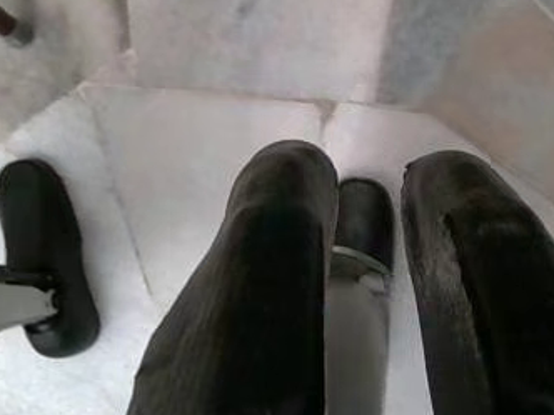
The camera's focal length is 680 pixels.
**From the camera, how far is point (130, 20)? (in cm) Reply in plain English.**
It's roughly 66.2cm from the lens.

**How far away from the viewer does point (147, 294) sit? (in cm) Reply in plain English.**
About 69.7cm from the camera.

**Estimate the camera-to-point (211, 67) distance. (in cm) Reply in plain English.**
I'd estimate 65.7cm.

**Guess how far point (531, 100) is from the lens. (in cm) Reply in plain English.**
Estimated at 61.5cm.

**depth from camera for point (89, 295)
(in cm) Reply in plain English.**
Maybe 69.6cm.

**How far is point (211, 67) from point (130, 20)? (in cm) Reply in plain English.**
Estimated: 9.3cm.

